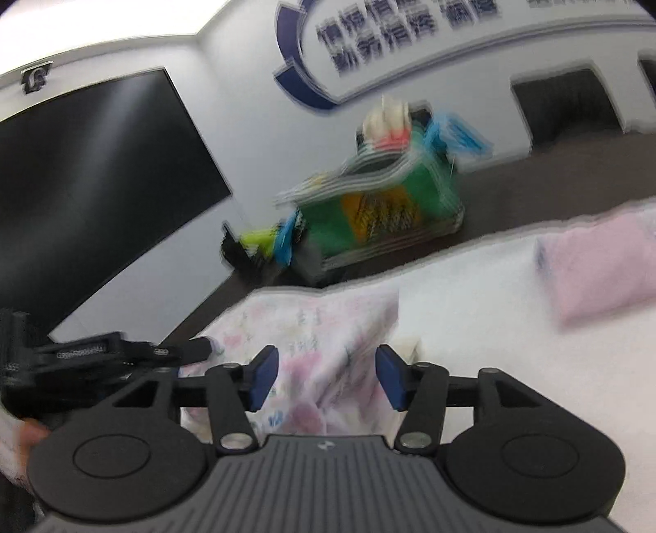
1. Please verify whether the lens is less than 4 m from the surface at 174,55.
Yes.
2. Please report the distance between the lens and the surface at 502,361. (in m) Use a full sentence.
The camera sees the surface at 502,361 at a depth of 0.20 m.
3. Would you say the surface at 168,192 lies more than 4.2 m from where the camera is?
No.
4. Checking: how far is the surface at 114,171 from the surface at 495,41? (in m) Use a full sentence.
Measured in 3D, the distance from the surface at 114,171 to the surface at 495,41 is 2.92 m.
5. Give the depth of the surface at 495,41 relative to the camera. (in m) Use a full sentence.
From the viewpoint of this photo, the surface at 495,41 is 1.42 m away.
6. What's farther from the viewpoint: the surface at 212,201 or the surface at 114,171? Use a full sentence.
From the camera's viewpoint, the farther of the surface at 212,201 and the surface at 114,171 is the surface at 212,201.
